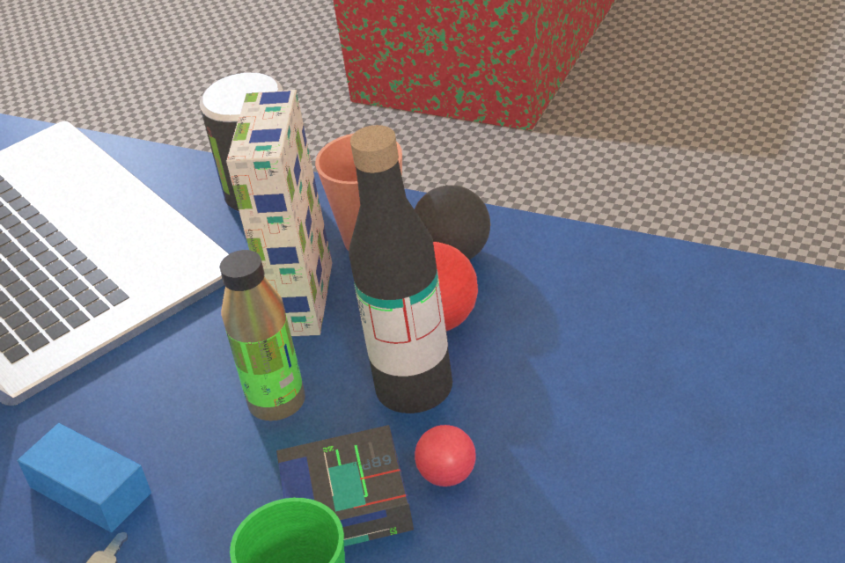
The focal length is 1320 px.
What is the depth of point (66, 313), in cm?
110.4
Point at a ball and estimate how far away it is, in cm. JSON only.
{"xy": [444, 456], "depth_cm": 90.4}
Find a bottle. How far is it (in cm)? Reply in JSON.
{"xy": [396, 282], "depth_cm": 90.5}
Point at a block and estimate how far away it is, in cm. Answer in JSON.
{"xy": [84, 477], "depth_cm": 93.5}
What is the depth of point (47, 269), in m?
1.152
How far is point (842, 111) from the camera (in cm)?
237.6
